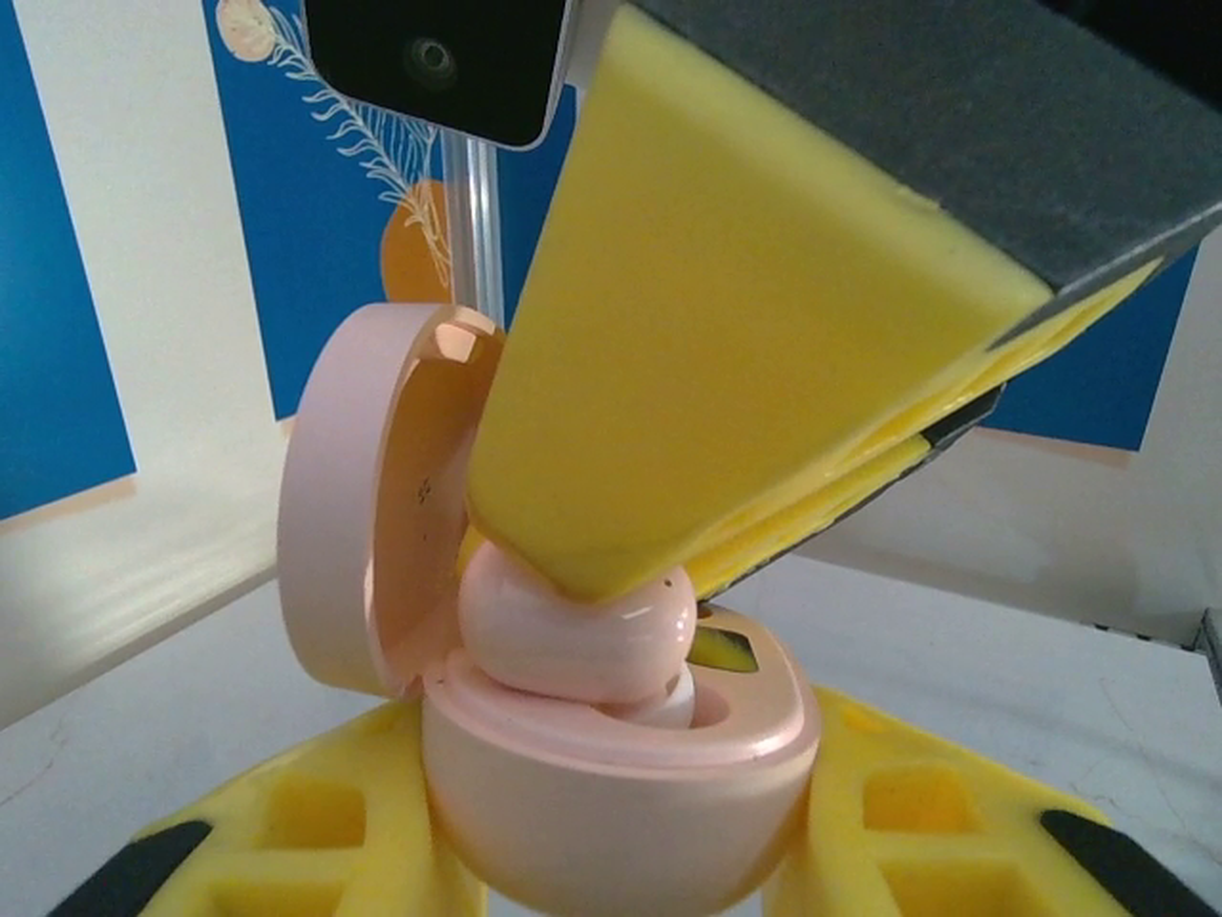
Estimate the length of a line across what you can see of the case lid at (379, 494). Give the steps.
Physical size ≈ 4.0 cm
Endpoints: (350, 688), (408, 307)
Size in the image = √((408 - 350)² + (688 - 307)²) = 385 px
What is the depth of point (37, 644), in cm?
51.1
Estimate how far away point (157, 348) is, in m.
0.551
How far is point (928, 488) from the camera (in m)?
0.694
